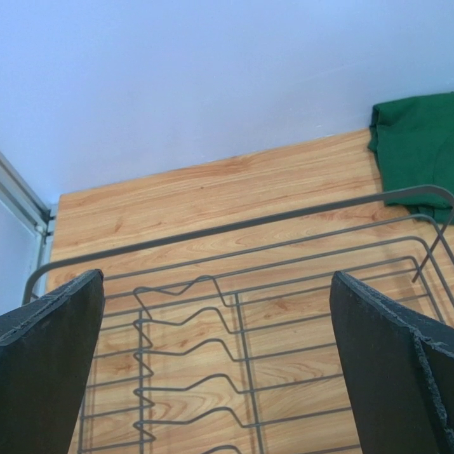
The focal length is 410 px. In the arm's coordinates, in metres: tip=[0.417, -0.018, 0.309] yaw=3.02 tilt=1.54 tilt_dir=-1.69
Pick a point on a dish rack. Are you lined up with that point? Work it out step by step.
Dish rack: at (216, 383)
Going straight down, the gripper lands at: (282, 447)
Gap right in the image ≈ -0.062 m
Gap up in the image ≈ 0.061 m
Image right, in the arm's axes = (cos(yaw), sin(yaw)) = (cos(3.02), sin(3.02)) = (-0.993, 0.121)
Image up, in the arm's axes = (-sin(yaw), cos(yaw)) = (-0.121, -0.993)
Move = gap right × image right + gap up × image up = -0.062 × (-0.993, 0.121) + 0.061 × (-0.121, -0.993) = (0.054, -0.068) m
Target = tip + move = (0.417, -0.018) + (0.054, -0.068) = (0.471, -0.086) m
Length of the move = √(0.054² + (-0.068)²) = 0.087 m
Lined up (within 0.02 m)? 0.087 ≥ 0.02, so no
